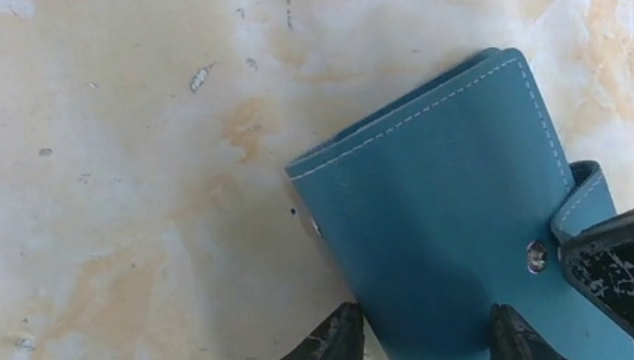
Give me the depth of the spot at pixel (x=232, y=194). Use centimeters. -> 14.5 cm
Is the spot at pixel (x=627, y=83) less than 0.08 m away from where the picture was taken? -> No
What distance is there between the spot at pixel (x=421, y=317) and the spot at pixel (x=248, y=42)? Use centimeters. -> 7.7 cm
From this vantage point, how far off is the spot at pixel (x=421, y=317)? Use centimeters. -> 14.1 cm
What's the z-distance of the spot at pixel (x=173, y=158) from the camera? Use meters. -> 0.142 m
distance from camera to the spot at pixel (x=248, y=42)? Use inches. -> 5.9 in
